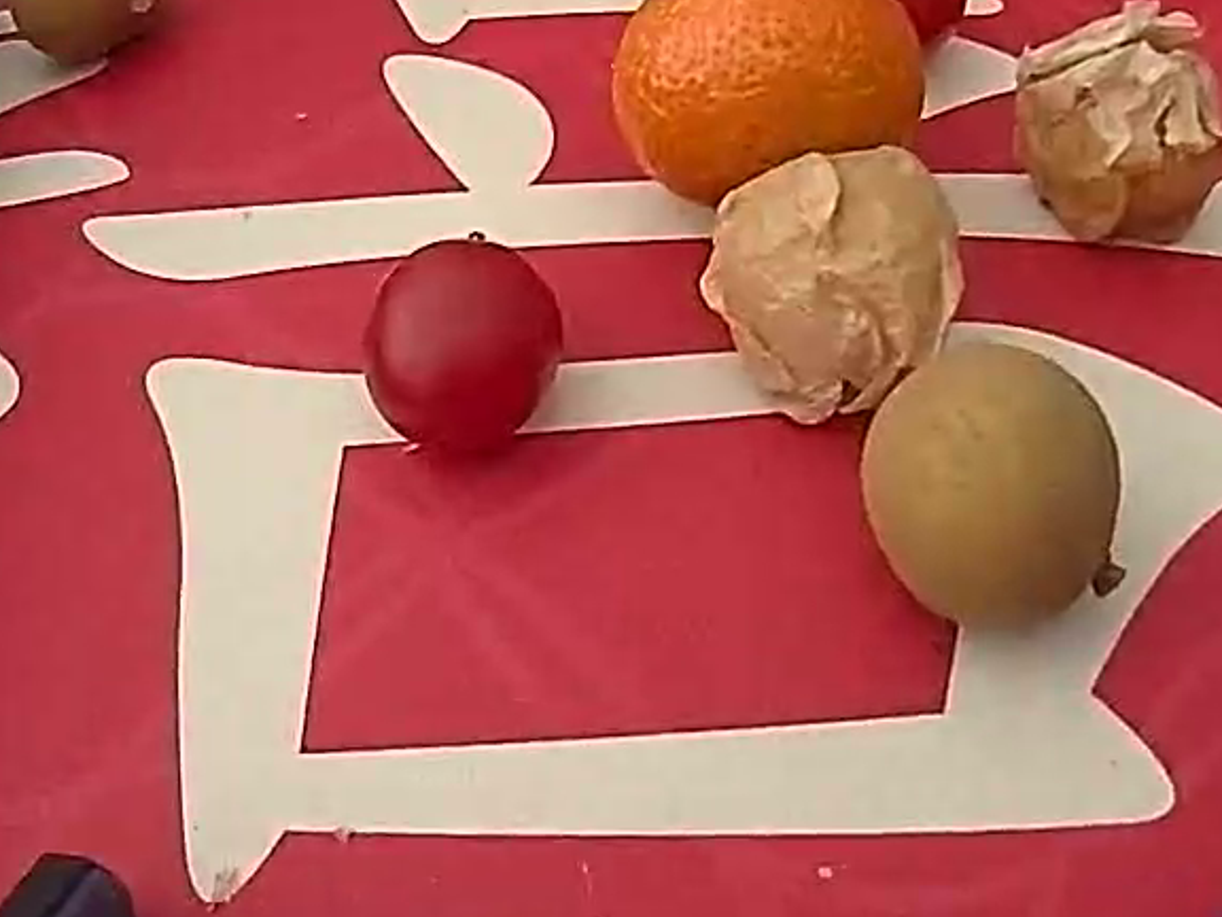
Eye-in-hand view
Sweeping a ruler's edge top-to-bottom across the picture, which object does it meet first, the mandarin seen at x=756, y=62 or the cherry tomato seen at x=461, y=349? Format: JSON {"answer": "the mandarin"}
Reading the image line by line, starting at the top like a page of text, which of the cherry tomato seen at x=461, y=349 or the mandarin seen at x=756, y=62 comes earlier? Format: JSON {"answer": "the mandarin"}
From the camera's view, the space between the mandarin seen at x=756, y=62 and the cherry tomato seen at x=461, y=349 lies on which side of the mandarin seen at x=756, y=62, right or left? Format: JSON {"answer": "left"}
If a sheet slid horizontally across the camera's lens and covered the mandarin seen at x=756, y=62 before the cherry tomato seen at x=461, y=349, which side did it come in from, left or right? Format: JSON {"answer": "right"}
